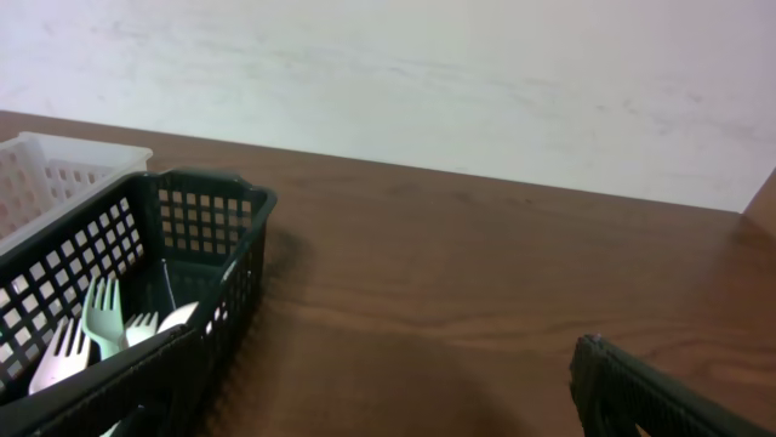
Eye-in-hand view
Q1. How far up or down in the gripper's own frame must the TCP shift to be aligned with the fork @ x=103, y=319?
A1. down 4.1 in

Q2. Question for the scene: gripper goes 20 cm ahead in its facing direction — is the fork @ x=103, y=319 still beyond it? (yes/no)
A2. no

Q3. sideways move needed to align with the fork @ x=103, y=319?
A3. left 7.6 in

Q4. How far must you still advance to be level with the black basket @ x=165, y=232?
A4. 9.2 in

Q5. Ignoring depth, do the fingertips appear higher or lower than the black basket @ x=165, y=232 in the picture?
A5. lower

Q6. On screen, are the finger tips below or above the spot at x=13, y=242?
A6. below

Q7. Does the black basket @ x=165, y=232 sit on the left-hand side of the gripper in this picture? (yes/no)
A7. yes

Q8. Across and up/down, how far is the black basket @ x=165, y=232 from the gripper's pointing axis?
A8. left 7.6 in and down 3.3 in

